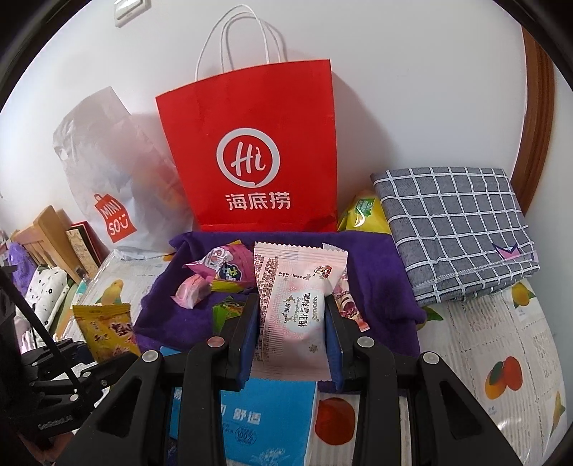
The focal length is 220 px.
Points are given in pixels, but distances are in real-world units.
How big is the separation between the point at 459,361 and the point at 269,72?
395 millimetres

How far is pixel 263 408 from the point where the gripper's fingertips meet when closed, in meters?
0.090

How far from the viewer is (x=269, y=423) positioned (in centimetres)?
12.2

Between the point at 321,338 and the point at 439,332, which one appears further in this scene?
the point at 439,332

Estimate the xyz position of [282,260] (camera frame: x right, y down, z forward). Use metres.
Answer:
(-0.005, 0.009, 0.123)

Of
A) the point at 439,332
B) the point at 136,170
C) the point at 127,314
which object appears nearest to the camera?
the point at 127,314

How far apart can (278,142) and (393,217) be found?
0.622ft

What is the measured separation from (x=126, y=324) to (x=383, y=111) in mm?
434

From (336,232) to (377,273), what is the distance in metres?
0.096

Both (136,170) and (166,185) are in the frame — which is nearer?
(136,170)

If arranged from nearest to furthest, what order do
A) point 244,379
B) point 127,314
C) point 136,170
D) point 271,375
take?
1. point 244,379
2. point 271,375
3. point 127,314
4. point 136,170

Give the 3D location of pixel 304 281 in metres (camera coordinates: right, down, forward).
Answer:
(0.007, 0.019, 0.112)

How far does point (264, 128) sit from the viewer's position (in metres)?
0.233

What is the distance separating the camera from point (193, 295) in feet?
0.882

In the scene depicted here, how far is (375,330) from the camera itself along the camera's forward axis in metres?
0.221

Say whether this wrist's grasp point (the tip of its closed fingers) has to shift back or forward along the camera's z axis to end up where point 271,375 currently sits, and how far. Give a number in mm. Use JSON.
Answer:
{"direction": "back", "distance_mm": 35}

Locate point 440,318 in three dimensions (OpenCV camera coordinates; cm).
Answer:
(19.1, 9.5, 22.4)

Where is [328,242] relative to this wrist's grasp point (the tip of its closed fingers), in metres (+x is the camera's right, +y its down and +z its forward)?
(0.053, -0.039, 0.190)

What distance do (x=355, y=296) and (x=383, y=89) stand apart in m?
0.318

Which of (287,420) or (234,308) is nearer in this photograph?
(287,420)

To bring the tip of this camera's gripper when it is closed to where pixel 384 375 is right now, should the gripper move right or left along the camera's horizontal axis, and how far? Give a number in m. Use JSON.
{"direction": "right", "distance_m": 0.029}

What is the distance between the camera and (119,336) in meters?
0.124

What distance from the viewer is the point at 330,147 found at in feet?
0.805

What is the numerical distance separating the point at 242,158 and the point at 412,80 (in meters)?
0.303

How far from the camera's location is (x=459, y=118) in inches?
10.39

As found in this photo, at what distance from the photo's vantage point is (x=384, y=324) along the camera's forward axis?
0.729 ft

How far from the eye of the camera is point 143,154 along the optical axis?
0.274 metres
